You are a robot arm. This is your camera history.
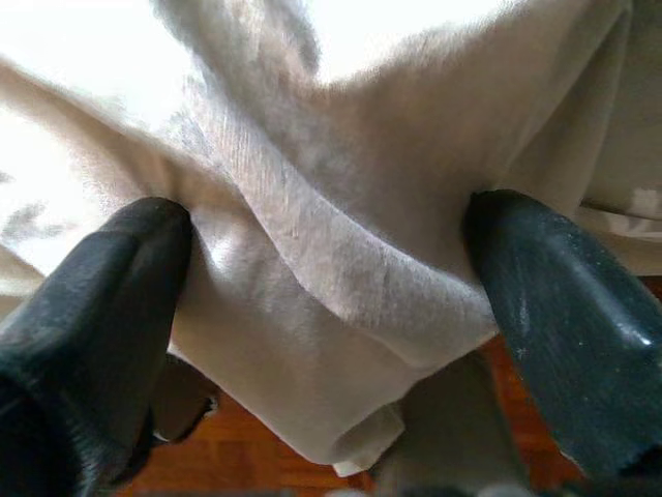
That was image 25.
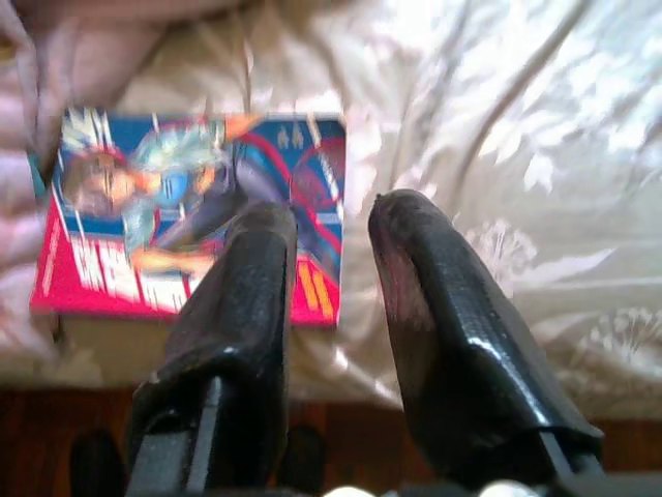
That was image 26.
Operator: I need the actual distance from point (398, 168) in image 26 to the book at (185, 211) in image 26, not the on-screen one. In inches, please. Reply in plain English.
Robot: Somewhere around 6.2 inches.
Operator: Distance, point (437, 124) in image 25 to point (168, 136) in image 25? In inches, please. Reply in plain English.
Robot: The distance is about 1.9 inches.
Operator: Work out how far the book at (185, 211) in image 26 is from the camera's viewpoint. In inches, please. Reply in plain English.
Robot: That's 11.5 inches.
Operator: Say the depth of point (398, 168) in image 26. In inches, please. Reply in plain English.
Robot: 12.2 inches, roughly.
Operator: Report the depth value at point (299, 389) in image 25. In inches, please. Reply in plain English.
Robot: It's roughly 4.1 inches from the lens.
